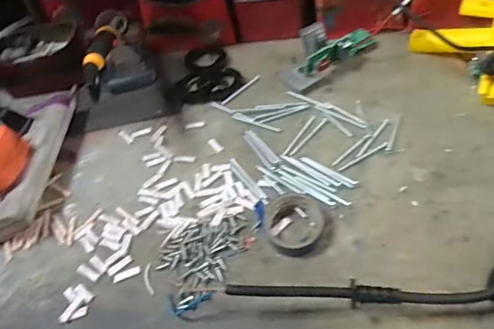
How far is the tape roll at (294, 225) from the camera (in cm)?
35.2
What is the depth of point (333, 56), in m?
0.491
